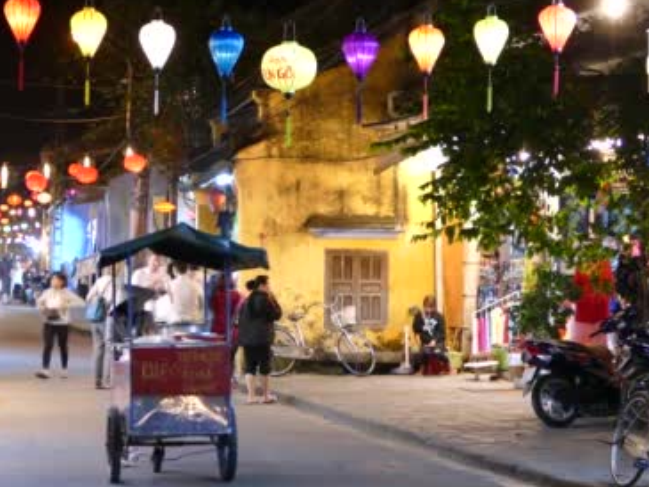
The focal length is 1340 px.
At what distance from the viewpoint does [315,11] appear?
38758 mm

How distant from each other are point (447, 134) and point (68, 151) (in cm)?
3510

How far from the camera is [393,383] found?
75.9ft

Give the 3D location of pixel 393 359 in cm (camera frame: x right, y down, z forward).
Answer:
(131, 220, 2539)

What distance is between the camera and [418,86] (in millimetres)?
24915

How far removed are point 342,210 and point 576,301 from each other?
314 inches

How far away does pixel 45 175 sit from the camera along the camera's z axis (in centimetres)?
4161

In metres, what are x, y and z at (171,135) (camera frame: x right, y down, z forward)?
(-4.13, -2.91, 36.06)

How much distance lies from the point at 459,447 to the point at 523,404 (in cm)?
493

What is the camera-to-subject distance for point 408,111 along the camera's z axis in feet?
69.1

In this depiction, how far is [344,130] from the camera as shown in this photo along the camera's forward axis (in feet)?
85.6

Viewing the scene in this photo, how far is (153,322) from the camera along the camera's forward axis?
17071 millimetres

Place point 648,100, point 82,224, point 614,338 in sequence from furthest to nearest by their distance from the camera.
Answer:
point 82,224
point 614,338
point 648,100

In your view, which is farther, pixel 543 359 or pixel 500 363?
pixel 500 363

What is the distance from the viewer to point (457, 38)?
17358 millimetres

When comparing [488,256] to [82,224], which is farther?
[82,224]

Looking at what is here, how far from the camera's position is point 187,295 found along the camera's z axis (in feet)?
67.7

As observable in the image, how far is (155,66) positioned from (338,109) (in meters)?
8.22

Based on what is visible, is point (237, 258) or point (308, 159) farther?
point (308, 159)

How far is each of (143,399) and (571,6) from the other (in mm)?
9685

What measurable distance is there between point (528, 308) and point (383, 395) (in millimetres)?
3133

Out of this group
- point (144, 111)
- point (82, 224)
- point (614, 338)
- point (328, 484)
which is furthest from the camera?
point (82, 224)

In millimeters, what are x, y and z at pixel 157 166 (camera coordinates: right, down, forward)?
(-4713, -2182, 37628)
